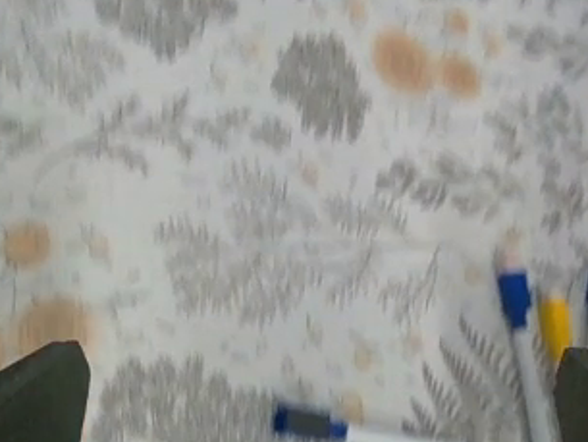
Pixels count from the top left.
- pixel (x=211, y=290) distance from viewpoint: 0.380 m
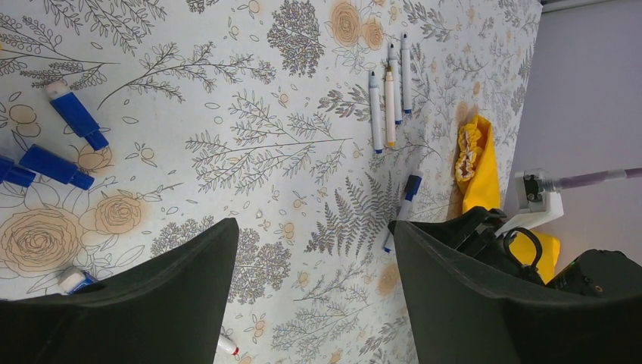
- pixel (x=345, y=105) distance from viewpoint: 0.327 m
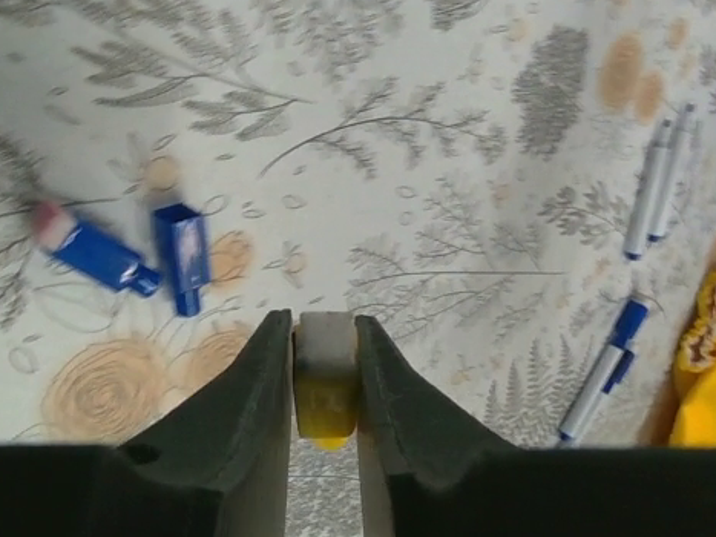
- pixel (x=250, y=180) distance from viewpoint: 0.211 m
